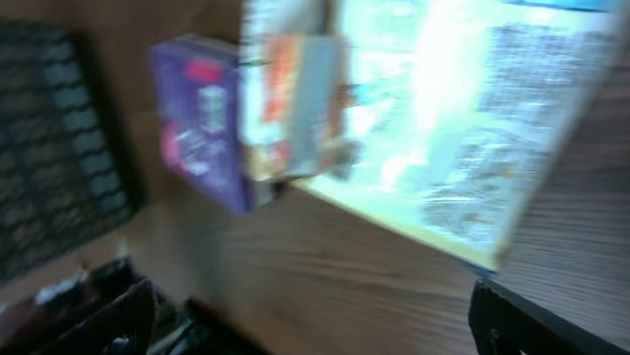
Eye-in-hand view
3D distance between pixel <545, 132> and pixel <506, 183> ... 2.7 centimetres
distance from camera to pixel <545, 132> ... 13.3 centimetres
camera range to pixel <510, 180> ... 14.7 centimetres
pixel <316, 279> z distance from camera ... 32.8 centimetres
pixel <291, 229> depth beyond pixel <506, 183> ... 18.2 centimetres
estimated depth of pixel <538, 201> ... 16.9 centimetres
